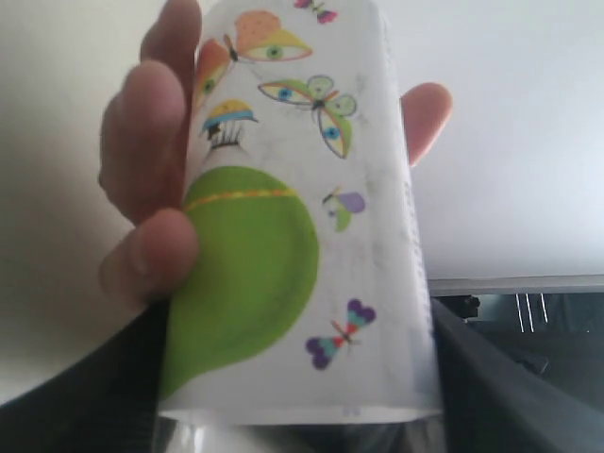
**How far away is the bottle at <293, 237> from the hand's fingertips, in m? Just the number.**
0.041

